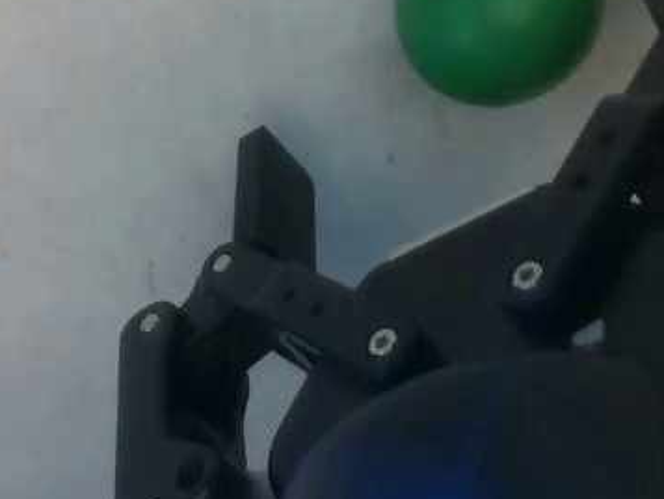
* **sensor-to-ball distance:** 21.9 centimetres
